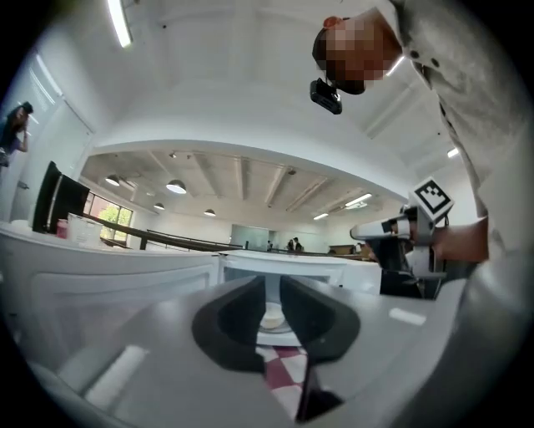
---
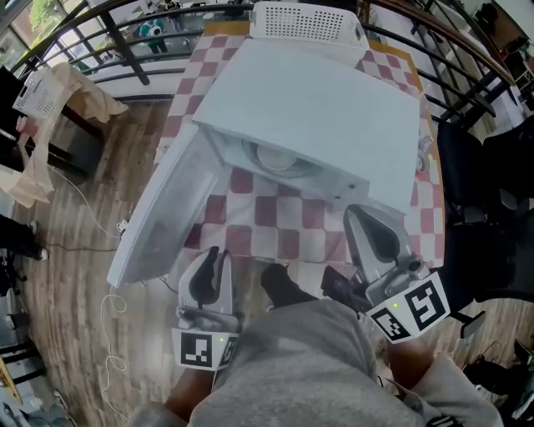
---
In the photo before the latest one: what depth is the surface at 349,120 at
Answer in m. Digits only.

2.00

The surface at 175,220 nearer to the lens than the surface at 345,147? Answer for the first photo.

Nope

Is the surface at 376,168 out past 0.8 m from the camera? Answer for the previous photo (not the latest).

Yep

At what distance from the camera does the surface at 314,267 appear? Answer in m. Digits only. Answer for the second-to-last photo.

0.23

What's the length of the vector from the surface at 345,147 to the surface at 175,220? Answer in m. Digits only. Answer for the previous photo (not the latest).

7.30

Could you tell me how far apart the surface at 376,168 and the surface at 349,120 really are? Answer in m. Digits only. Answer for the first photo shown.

1.17

